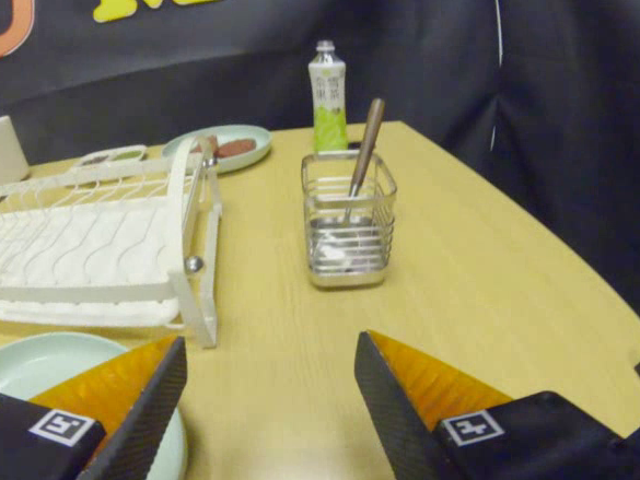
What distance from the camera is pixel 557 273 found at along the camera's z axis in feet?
0.976

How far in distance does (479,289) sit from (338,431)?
0.189 metres

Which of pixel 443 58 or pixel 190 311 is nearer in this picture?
pixel 190 311

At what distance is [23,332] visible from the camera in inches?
9.29

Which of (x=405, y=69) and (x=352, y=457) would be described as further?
(x=405, y=69)

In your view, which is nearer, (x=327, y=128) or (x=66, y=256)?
(x=66, y=256)

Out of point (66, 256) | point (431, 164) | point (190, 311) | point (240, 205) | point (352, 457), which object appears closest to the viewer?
point (352, 457)

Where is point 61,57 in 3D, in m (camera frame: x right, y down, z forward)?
(-0.613, -0.493, 0.561)

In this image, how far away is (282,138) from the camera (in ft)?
2.271

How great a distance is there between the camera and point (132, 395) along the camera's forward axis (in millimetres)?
93

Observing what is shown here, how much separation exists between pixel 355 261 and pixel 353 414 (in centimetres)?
14.8

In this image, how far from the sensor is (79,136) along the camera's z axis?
2.273 ft

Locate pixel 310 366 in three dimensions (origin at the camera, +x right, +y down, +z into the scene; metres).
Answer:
(-0.005, 0.107, 0.242)

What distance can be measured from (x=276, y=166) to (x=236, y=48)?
369 millimetres

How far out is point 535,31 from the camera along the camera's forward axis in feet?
1.780

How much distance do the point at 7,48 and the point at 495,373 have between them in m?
1.161

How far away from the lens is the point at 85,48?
568 mm

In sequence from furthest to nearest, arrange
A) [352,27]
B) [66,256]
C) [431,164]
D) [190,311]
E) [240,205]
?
1. [352,27]
2. [431,164]
3. [240,205]
4. [66,256]
5. [190,311]

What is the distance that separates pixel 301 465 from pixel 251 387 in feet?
0.255

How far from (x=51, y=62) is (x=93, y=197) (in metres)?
0.511

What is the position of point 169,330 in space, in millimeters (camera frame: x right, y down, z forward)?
(-122, 90, 266)

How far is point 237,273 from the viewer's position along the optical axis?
34.1 cm

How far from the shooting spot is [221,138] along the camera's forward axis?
25.24 inches
